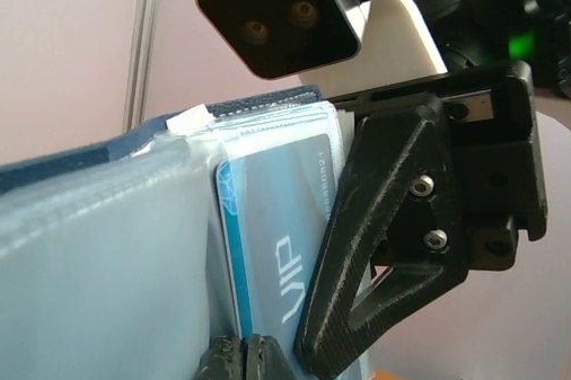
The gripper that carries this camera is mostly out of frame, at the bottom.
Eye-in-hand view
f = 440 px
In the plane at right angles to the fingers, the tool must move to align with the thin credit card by 0 in to the right and 1 in up.
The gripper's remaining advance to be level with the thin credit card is 1 in.
